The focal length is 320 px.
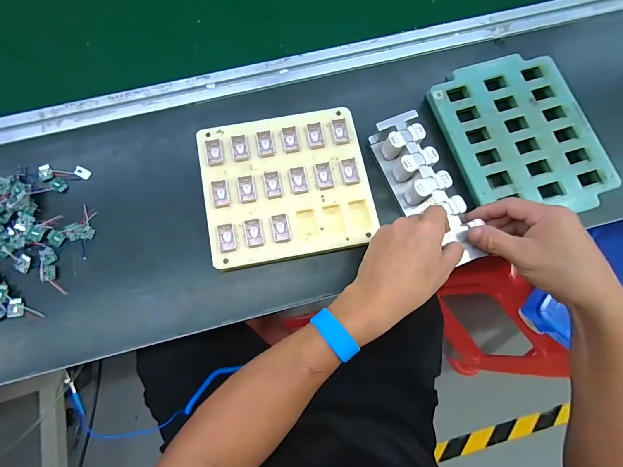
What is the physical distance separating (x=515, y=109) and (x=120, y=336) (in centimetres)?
57.8

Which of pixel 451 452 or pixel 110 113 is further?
pixel 451 452

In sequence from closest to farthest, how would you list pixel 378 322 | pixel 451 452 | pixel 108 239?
pixel 378 322 → pixel 108 239 → pixel 451 452

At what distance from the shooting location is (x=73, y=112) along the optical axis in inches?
16.56

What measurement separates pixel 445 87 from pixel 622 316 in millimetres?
314

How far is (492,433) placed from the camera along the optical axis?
3.466 feet

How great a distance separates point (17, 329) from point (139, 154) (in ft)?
0.812

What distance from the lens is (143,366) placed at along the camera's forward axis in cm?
49.5

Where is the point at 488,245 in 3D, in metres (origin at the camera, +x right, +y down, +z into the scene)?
(0.183, 0.012, 0.348)

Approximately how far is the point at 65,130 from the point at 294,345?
412 mm

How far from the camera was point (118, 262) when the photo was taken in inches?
15.00

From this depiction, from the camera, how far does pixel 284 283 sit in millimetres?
392

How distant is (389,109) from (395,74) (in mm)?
62

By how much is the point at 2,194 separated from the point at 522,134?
65.8 centimetres

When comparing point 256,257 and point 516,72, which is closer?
point 256,257

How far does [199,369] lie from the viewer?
0.532 meters

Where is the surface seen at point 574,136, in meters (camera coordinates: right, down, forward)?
(0.343, -0.128, 0.444)

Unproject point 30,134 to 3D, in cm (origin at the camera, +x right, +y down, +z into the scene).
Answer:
(-37.1, -13.0, 40.4)

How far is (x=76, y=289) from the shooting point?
371mm

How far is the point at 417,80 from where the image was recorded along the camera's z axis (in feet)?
1.563

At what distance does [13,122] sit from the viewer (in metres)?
0.407

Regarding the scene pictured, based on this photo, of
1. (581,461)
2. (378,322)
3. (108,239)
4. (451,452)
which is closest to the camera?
(378,322)
